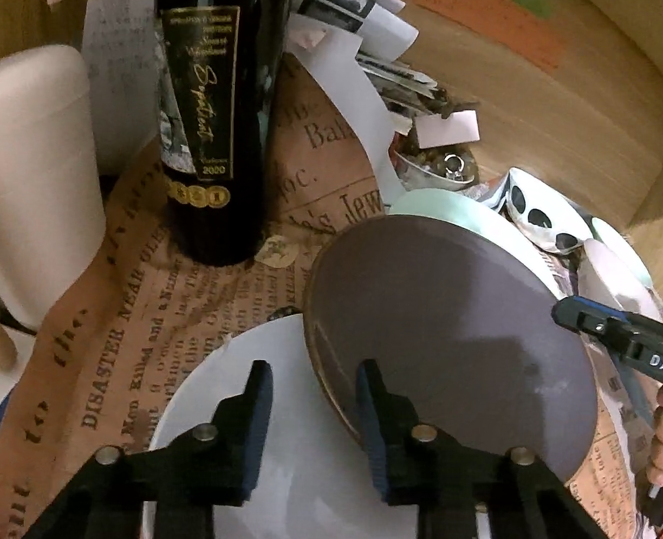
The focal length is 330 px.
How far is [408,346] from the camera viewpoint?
161 millimetres

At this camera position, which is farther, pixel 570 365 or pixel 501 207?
pixel 501 207

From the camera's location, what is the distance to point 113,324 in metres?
0.164

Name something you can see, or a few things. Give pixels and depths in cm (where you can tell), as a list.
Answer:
- dark purple plate [452, 341]: 17.3 cm
- cream mug [24, 179]
- dark wine bottle [219, 97]: 13.6 cm
- white plate [294, 504]: 11.3 cm

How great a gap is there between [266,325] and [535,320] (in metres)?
0.174

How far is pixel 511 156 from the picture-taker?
392 mm

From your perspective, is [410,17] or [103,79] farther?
[410,17]

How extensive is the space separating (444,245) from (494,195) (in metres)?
0.199

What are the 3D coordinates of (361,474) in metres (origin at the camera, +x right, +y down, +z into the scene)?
(0.014, 0.092, 0.129)

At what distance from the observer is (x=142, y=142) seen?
0.202 meters

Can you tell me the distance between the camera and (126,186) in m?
0.191

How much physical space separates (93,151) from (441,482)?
188 millimetres

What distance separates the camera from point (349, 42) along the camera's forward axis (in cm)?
19.8

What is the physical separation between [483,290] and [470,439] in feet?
0.338

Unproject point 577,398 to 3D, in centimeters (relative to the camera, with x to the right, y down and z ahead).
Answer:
(14.8, 7.4, 14.7)

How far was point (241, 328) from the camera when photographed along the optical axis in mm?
175

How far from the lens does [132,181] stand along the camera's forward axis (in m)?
0.196

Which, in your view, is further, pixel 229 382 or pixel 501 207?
pixel 501 207
